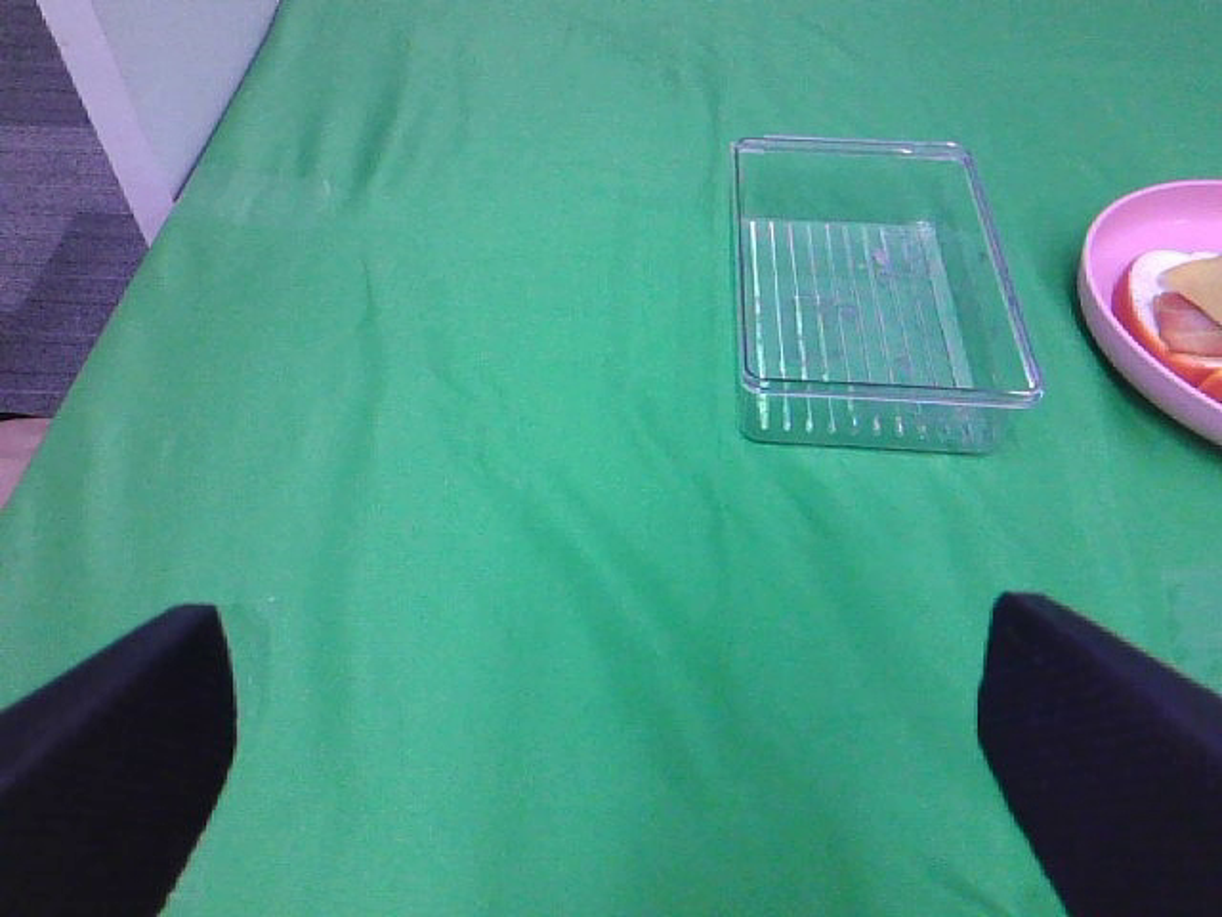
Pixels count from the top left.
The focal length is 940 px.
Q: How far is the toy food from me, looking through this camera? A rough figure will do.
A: 19 inches
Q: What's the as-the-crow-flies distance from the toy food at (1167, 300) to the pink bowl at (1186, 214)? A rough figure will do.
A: 4 inches
